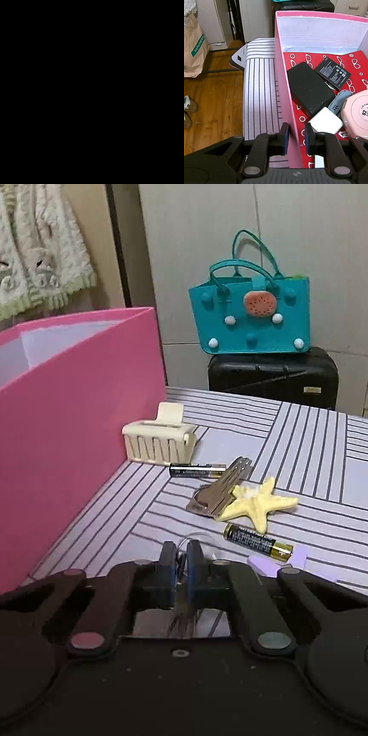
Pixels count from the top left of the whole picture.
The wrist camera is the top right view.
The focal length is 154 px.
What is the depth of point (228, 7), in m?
1.031
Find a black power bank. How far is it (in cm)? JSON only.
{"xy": [308, 89], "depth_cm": 26.0}
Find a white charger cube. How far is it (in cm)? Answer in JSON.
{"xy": [325, 124], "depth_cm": 22.6}
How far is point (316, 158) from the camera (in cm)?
20.1
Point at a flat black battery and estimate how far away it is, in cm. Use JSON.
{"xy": [333, 72], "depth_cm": 29.7}
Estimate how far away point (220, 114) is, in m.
0.929
